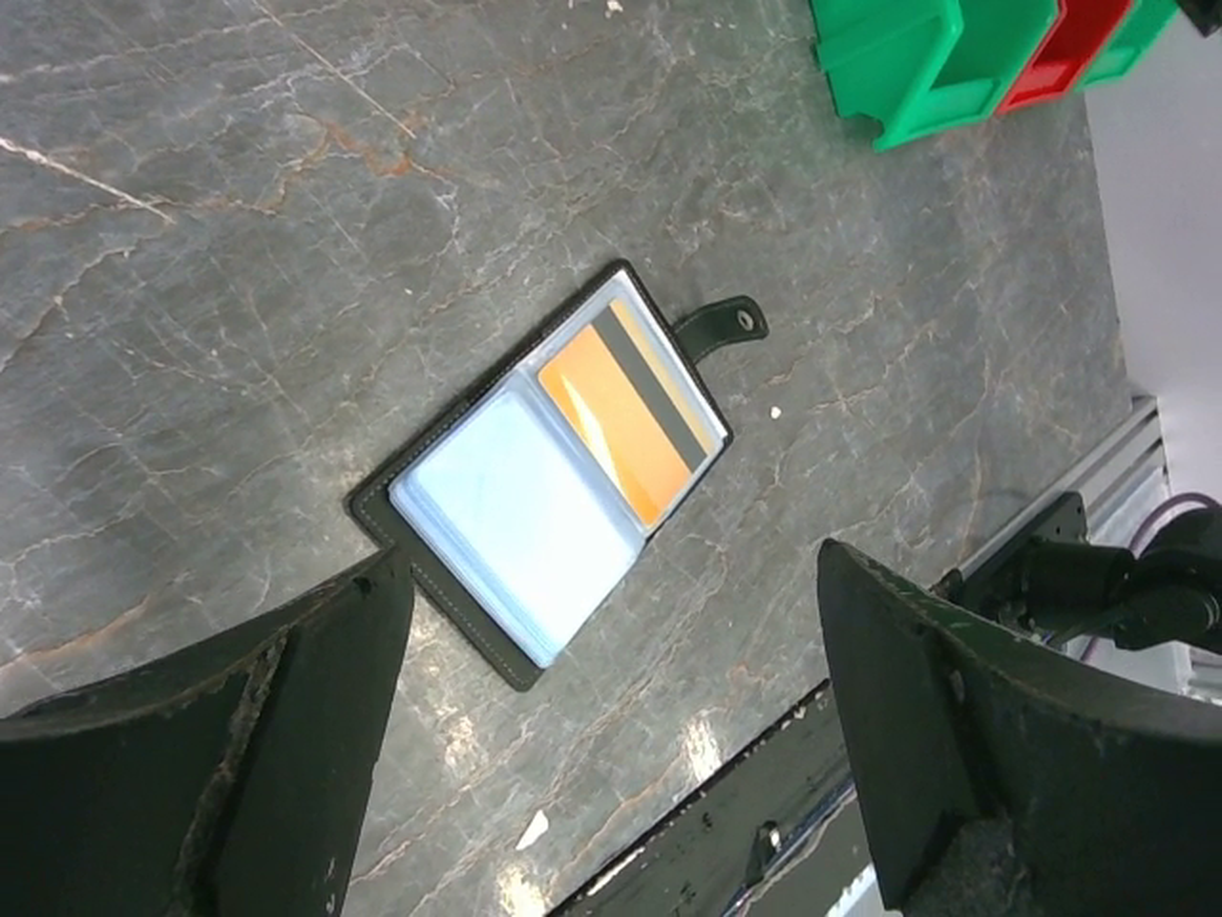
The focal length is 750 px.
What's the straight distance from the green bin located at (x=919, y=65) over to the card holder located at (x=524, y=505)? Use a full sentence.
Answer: Measured point to point, the green bin located at (x=919, y=65) and the card holder located at (x=524, y=505) are 11.6 in apart.
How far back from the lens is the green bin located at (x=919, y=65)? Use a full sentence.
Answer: From the viewpoint of this photo, the green bin located at (x=919, y=65) is 14.6 in away.
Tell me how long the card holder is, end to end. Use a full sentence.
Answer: Along its longest axis, the card holder measures 6.9 in.
